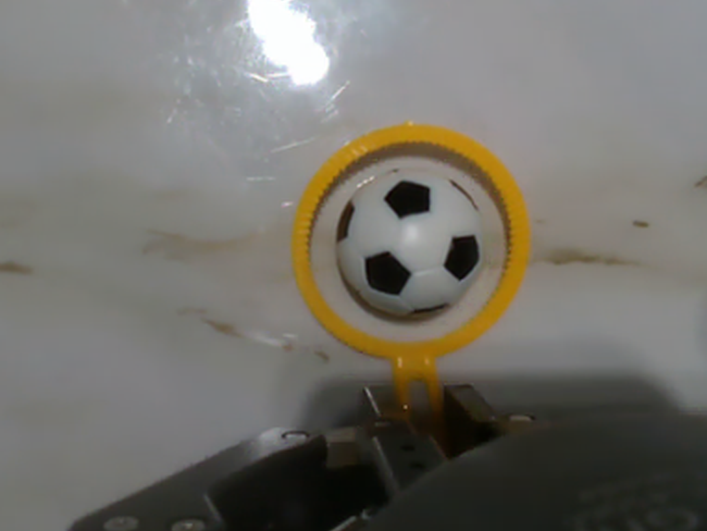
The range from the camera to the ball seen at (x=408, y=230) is 18.5 cm.
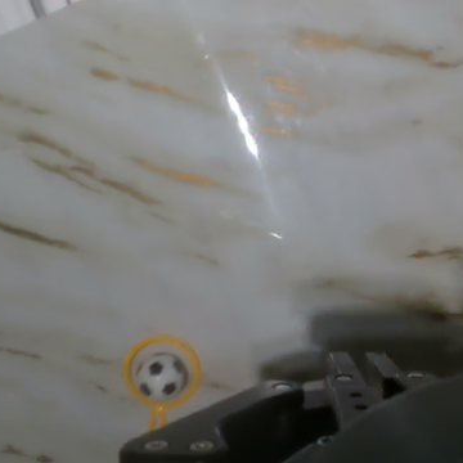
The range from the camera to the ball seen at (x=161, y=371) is 43.1 cm.
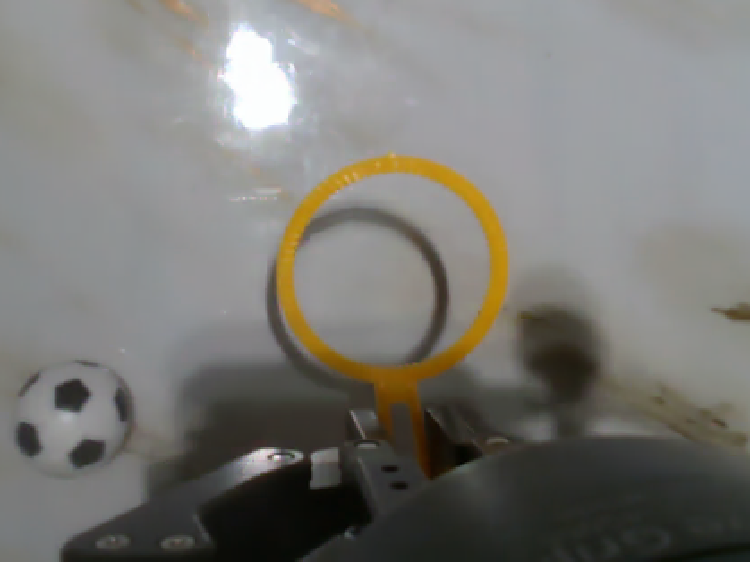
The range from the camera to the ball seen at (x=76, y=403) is 23.8 cm.
